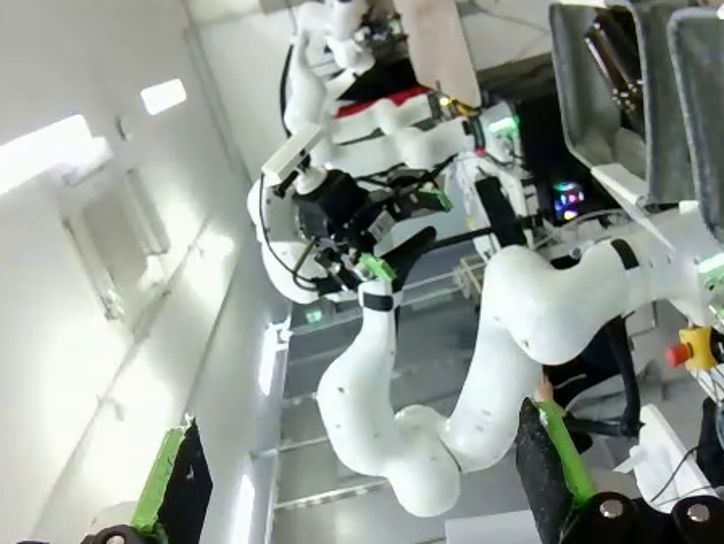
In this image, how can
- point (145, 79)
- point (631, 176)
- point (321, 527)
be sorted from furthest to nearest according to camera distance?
1. point (145, 79)
2. point (321, 527)
3. point (631, 176)

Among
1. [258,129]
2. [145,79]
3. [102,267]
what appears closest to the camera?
[102,267]

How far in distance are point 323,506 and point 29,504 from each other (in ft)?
5.890

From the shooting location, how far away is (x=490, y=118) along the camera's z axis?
71.28 inches

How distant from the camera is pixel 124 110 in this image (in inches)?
127.37

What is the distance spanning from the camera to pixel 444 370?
4.119 metres

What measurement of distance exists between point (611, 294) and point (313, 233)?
423mm

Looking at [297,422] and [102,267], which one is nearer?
[102,267]

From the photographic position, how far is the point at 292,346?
4.491m

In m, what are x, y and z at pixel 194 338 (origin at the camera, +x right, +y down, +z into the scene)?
(-0.973, 0.382, 3.295)

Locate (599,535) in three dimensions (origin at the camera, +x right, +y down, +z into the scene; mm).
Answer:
(41, 45, 88)

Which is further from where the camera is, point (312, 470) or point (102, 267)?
point (312, 470)

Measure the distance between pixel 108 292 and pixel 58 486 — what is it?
1.009m

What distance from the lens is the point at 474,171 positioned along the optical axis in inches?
82.89

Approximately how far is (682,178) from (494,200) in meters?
1.445

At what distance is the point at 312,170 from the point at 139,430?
215.7 centimetres

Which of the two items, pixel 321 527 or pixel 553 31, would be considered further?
pixel 321 527

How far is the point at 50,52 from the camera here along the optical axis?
2.483 meters

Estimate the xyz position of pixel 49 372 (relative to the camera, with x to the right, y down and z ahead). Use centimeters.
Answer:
(-115.8, 36.7, 193.7)

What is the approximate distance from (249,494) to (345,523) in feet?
1.912

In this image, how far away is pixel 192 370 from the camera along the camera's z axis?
313.4 cm

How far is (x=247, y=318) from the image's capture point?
426.7cm

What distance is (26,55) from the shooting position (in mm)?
2264
